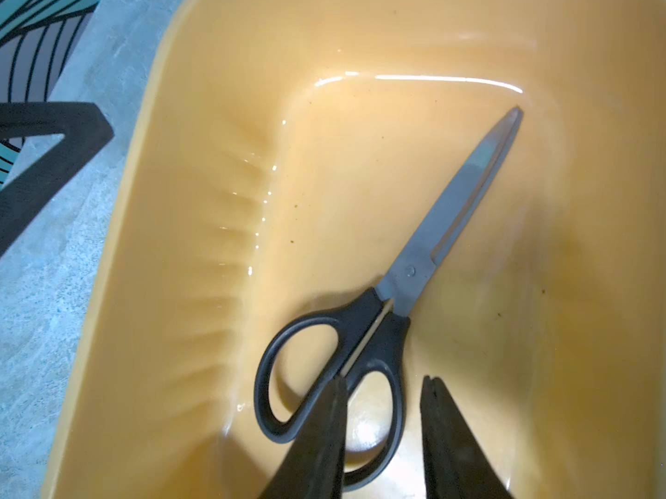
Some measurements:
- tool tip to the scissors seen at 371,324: 40 millimetres
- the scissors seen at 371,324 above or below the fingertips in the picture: above
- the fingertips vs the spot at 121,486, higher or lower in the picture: higher
